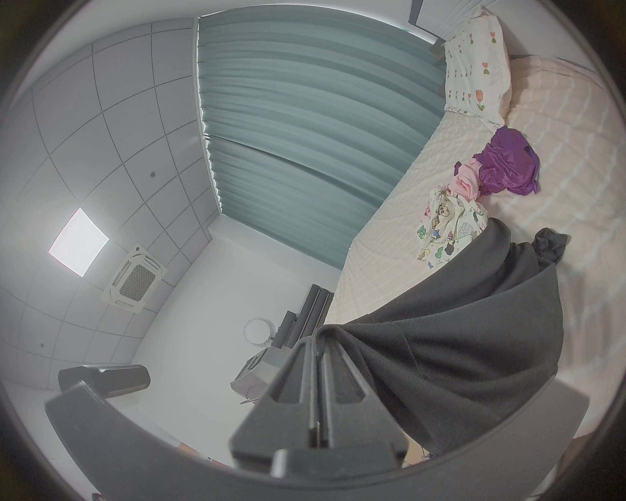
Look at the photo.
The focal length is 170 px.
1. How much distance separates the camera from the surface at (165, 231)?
Roughly 2084 mm from the viewpoint.
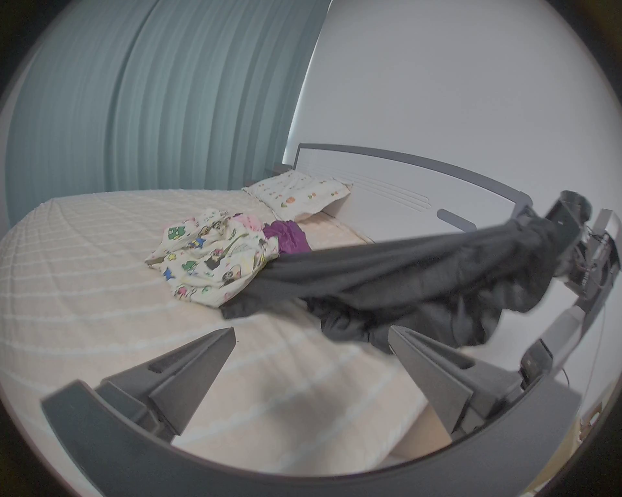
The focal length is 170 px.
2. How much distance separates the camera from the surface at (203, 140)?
Roughly 1113 mm from the viewpoint.
